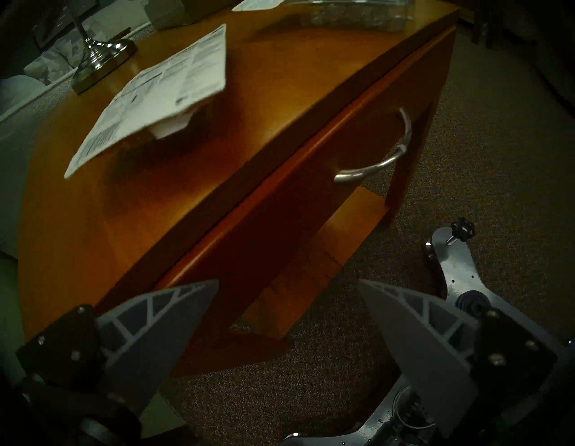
Query: Give the depth of point (x=90, y=299) relative to the camera.
Result: Approx. 8.3 cm
Query: Depth estimate for point (x=180, y=182), please.
Result: Approx. 10.6 cm
Query: Depth of point (x=126, y=150) from the viewer?
Result: Approx. 13.5 cm
Query: Determine whether point (x=273, y=293) is positioned farther from the camera than point (x=455, y=55).
Result: Nope
Query: Camera-to-point (x=283, y=90) range?
Result: Approx. 13.0 cm
Query: Point (x=322, y=162) is how far from the camera?
Result: Approx. 14.5 cm
Query: Length of the straight line joining point (x=180, y=182) and point (x=90, y=299)?
Result: Approx. 6.9 cm
